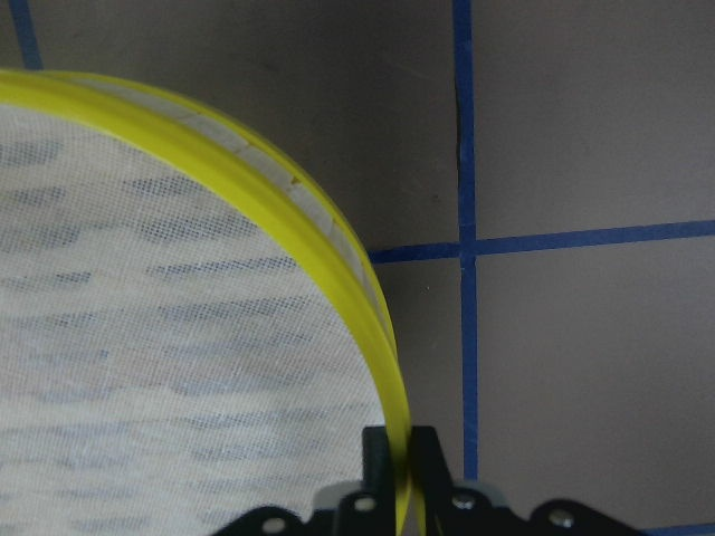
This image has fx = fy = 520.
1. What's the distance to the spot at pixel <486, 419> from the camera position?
Looking through the camera, the spot at pixel <486, 419> is about 35.8 cm away.
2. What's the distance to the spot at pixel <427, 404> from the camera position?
Looking through the camera, the spot at pixel <427, 404> is about 35.4 cm away.
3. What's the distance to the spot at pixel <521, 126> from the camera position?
Looking through the camera, the spot at pixel <521, 126> is about 29.8 cm away.
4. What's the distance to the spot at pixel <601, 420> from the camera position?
Looking through the camera, the spot at pixel <601, 420> is about 35.9 cm away.
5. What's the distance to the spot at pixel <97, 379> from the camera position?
Looking through the camera, the spot at pixel <97, 379> is about 18.0 cm away.
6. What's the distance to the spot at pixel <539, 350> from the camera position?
Looking through the camera, the spot at pixel <539, 350> is about 34.2 cm away.
